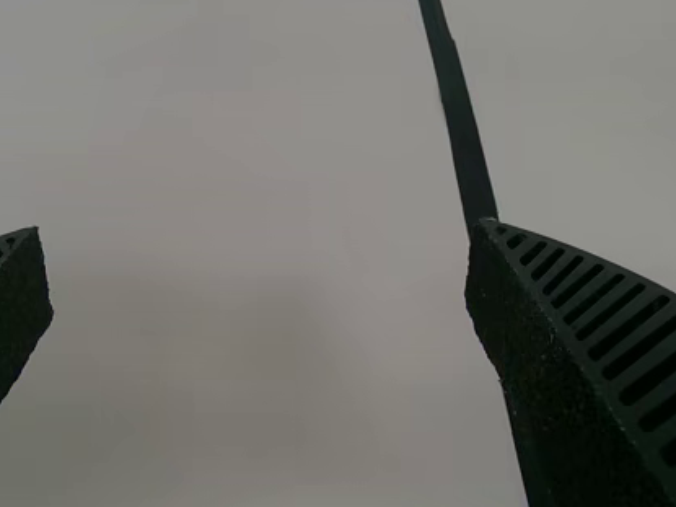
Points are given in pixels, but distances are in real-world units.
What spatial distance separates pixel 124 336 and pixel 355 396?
0.386ft

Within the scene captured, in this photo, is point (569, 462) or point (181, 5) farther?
point (181, 5)

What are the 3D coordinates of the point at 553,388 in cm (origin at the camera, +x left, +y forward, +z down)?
(-3.0, 9.0, 1.9)

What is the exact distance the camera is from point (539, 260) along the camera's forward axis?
10.3 cm

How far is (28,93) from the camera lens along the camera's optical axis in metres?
0.423

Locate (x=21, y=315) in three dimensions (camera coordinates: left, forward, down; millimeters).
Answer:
(55, 107, 11)

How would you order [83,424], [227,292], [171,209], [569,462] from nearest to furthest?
[569,462] < [83,424] < [227,292] < [171,209]

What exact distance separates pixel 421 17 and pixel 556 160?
6.82 inches

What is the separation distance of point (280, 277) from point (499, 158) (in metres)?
0.162

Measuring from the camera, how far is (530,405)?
0.099 m

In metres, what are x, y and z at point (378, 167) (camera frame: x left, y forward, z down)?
(-0.024, 0.394, -0.053)

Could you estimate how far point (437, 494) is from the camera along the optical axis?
27.4 centimetres

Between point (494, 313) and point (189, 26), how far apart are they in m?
0.434

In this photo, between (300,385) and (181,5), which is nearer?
(300,385)

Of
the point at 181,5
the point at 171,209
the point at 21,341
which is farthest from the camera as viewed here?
the point at 181,5

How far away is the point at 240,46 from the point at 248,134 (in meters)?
0.098

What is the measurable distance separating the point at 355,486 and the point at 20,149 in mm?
290

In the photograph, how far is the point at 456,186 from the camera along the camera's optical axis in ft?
1.269

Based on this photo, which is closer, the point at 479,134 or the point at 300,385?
the point at 300,385

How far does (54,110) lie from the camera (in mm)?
413

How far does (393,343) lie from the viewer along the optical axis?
0.318m

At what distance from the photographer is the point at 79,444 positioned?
0.277 m

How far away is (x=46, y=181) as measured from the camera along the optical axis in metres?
0.373
